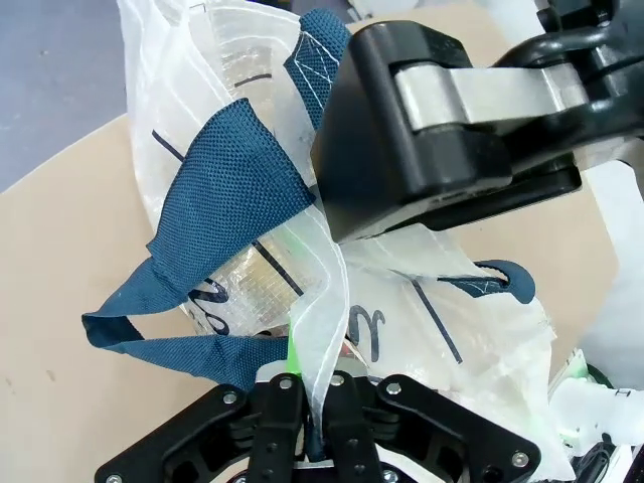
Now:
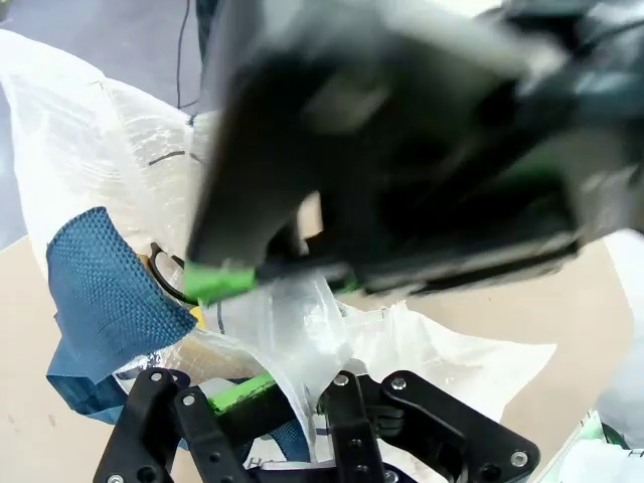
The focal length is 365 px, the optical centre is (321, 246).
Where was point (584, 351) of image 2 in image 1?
[570, 287]
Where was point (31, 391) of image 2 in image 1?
[26, 348]
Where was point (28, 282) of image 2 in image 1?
[17, 233]
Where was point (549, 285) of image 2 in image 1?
[536, 220]
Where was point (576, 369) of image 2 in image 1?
[563, 304]
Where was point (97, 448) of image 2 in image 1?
[97, 399]
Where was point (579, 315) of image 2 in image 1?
[565, 251]
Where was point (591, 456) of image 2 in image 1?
[577, 394]
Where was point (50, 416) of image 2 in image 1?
[48, 371]
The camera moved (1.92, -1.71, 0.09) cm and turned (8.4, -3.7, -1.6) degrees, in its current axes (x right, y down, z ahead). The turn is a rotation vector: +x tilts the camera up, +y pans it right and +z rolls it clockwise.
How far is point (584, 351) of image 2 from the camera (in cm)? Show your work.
In image 1: (570, 287)
Lens distortion: too large to triangulate
Estimated depth ~ 44.1 cm
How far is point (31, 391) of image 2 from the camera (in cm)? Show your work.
In image 1: (26, 348)
Lens distortion: too large to triangulate
Estimated depth ~ 26.7 cm
